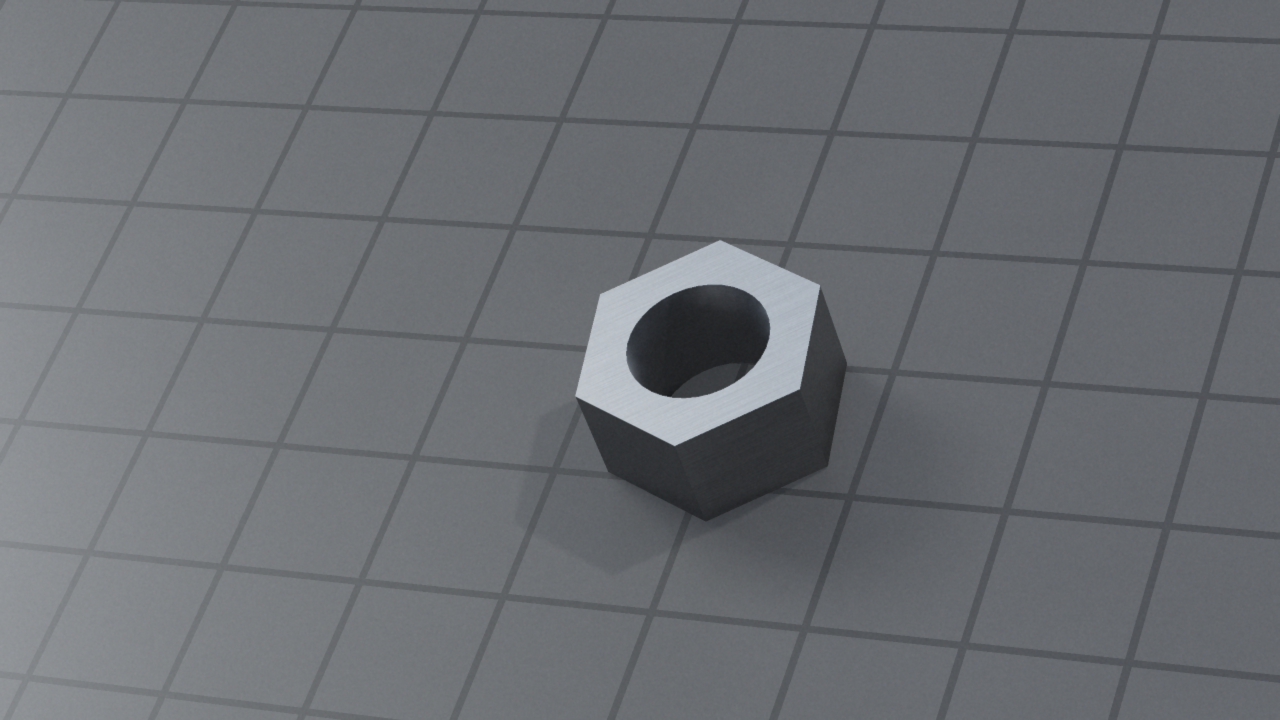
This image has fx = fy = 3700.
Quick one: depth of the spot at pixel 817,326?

The camera is 24.0 inches from the spot at pixel 817,326.

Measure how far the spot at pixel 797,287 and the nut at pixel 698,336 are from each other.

It comes to 0.9 inches.

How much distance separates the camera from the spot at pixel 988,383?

It's roughly 24.2 inches from the lens.

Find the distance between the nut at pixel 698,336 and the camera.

Its depth is about 24.7 inches.

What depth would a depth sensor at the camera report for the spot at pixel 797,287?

Approximately 24.1 inches.

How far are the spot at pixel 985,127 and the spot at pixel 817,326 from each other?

Looks like 2.6 inches.

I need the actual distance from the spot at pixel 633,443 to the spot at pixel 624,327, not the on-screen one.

Roughly 0.8 inches in a straight line.

